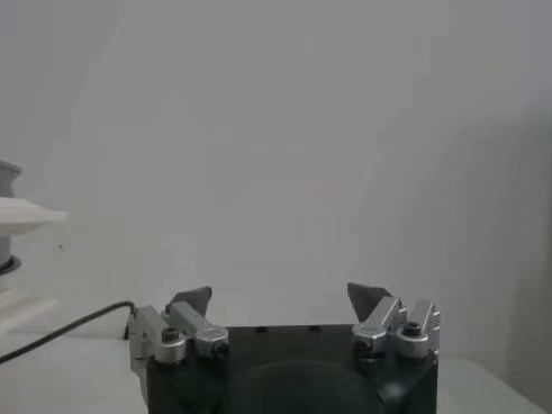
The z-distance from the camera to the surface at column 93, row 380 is 405mm.
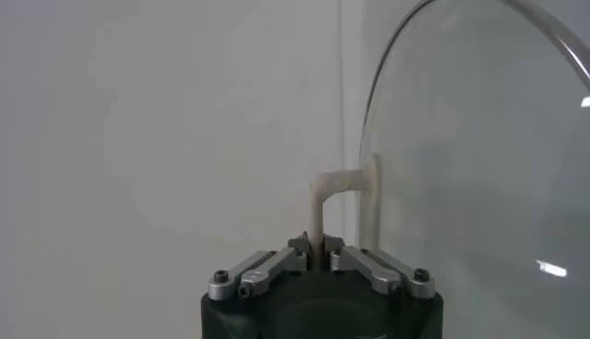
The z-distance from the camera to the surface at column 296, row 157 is 571mm.
